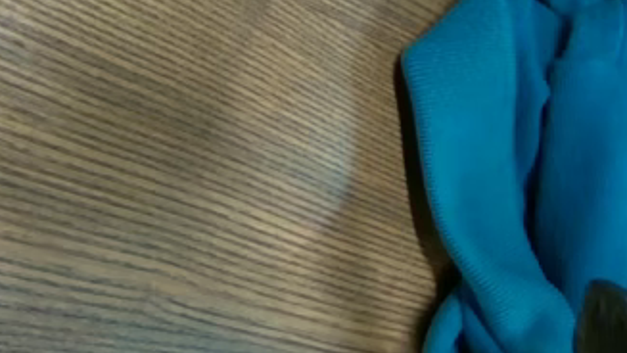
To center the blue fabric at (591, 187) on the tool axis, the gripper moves 10.3 cm right and 4.6 cm down.
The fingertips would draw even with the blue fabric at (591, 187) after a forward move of 9.8 cm.
